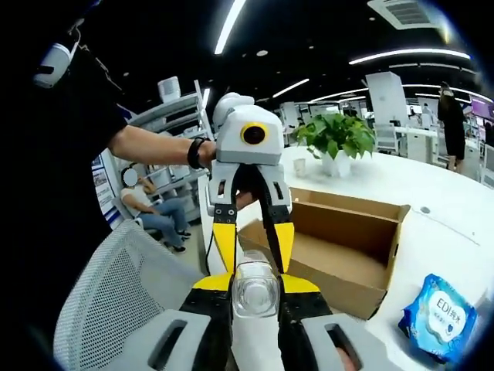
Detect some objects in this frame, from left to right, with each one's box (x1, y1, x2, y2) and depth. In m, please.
- gray metal shelf: [128, 93, 199, 127], 1.973 m
- gray metal shelf: [150, 169, 208, 196], 2.174 m
- black wristband: [187, 138, 209, 169], 0.263 m
- brown cardboard box: [239, 189, 410, 319], 0.311 m
- green potted plant: [293, 114, 375, 176], 0.572 m
- white paper cup: [293, 158, 306, 177], 0.795 m

